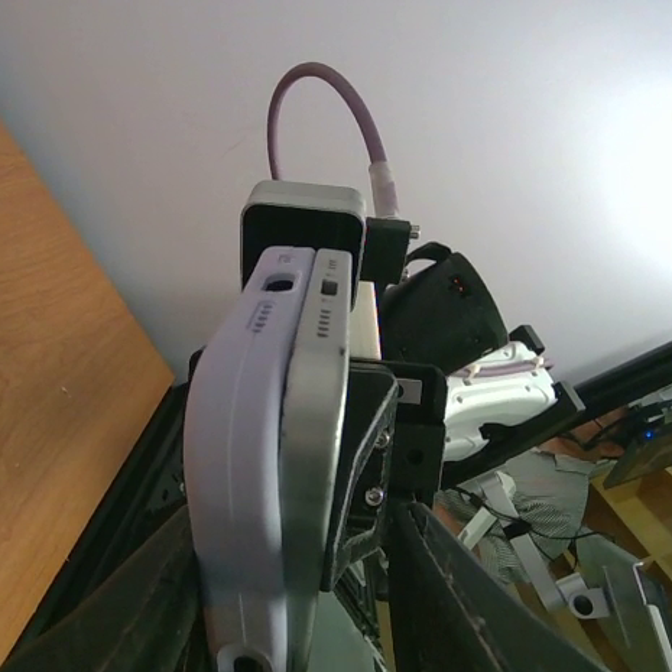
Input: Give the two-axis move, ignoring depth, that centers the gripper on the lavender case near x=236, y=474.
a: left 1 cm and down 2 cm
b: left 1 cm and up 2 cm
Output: b
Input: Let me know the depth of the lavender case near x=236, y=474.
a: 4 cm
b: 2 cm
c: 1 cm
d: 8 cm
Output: d
